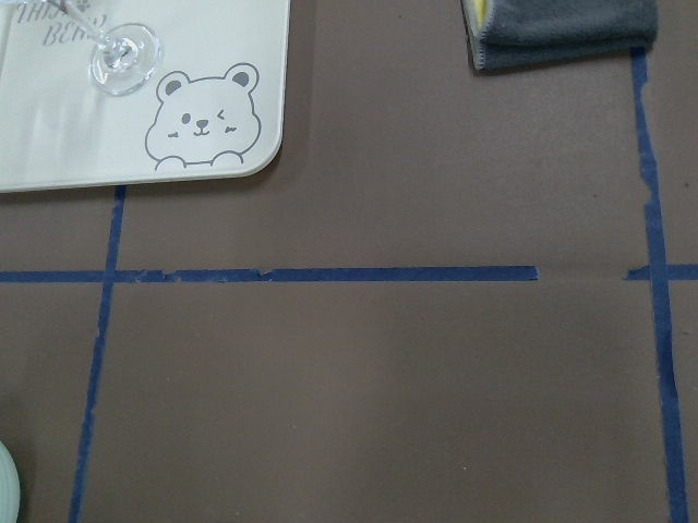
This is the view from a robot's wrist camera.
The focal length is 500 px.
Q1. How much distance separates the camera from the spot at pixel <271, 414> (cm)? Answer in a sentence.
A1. The spot at pixel <271, 414> has a depth from the camera of 35.2cm.

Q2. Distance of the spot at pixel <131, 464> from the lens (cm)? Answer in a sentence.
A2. The spot at pixel <131, 464> appears at a camera distance of 36.6cm.

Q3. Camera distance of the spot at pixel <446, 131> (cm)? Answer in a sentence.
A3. The spot at pixel <446, 131> appears at a camera distance of 36.9cm.

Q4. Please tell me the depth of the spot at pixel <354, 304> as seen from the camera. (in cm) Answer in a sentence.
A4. The camera's distance to the spot at pixel <354, 304> comes out to 35.6cm.

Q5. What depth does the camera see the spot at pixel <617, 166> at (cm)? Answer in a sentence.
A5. The camera is separated from the spot at pixel <617, 166> by 33.7cm.

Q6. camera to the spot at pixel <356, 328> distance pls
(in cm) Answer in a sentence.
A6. The camera's distance to the spot at pixel <356, 328> comes out to 35.2cm.

